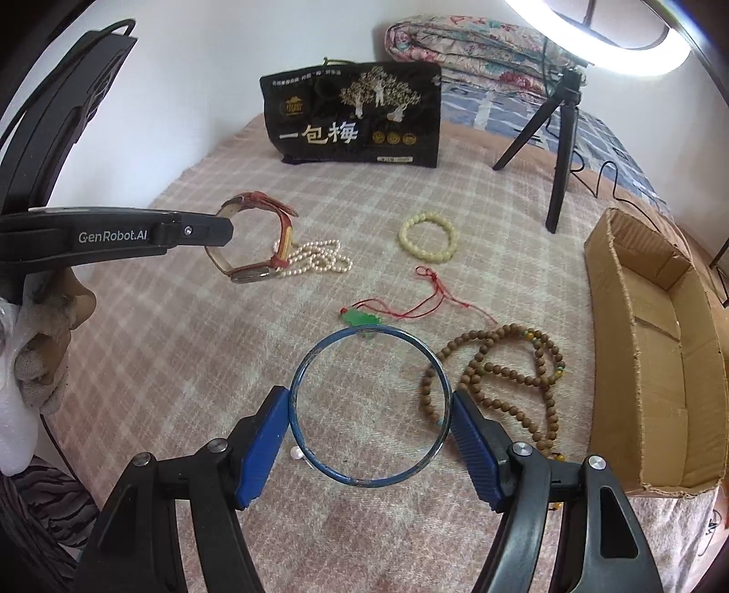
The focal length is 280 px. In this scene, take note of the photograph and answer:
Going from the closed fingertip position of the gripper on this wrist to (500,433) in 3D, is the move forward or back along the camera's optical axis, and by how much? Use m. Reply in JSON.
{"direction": "back", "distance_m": 0.053}

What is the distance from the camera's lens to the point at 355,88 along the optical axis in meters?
0.255

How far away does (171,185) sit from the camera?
0.369m

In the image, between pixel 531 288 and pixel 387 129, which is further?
pixel 387 129

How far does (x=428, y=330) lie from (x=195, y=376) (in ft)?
0.623

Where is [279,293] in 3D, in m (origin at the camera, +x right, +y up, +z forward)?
(-0.074, 0.020, 0.230)

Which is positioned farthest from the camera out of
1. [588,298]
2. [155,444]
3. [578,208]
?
[578,208]

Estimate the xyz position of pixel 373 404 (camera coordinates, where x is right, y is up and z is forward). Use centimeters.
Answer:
(0.4, -5.8, 17.7)

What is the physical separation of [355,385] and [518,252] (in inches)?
7.78

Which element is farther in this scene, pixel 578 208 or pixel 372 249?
pixel 578 208

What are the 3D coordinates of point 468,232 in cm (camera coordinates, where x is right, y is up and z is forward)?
(10.1, 8.3, 25.6)

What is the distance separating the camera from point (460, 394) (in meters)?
0.103

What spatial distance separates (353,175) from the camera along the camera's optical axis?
0.322 metres

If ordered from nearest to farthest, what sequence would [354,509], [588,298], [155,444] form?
1. [354,509]
2. [155,444]
3. [588,298]

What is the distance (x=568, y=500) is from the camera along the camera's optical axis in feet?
0.170

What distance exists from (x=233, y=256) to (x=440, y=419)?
242 mm

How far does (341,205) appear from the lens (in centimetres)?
28.7

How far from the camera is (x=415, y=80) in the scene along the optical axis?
9.22 inches

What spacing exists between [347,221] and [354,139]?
143 millimetres

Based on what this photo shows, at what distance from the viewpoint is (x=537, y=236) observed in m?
0.253

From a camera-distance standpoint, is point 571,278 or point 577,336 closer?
point 577,336

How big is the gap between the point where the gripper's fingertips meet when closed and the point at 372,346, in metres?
0.071

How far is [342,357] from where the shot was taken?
197mm

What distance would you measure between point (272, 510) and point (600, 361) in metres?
0.261

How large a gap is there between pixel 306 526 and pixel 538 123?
45.7 centimetres

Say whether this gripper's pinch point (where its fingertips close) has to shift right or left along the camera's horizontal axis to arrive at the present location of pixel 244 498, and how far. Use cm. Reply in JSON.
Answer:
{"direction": "left", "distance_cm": 3.4}

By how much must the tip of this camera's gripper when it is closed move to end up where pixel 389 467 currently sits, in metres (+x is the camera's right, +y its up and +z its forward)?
(0.013, -0.056, 0.026)
